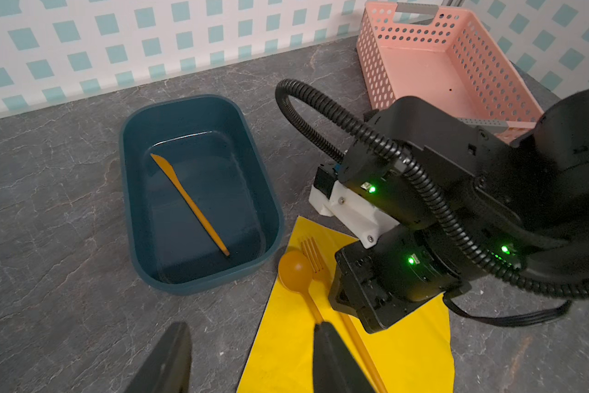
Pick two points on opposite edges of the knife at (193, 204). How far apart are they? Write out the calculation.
True size ≈ 17.6 cm
Edge pixels: (156, 154), (230, 254)
Size in pixels = sqrt((230 - 156)^2 + (254 - 154)^2) = 124 px
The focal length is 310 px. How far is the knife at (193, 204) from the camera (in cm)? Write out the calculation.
Depth = focal length * true size / size in pixels = 310 * 17.6 / 124 = 44.0 cm
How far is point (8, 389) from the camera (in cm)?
29.7
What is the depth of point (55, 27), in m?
0.469
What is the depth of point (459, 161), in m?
0.170
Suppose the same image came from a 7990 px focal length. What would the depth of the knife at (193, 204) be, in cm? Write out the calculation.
Depth = focal length * true size / size in pixels = 7990 * 17.6 / 124 = 1134.1 cm
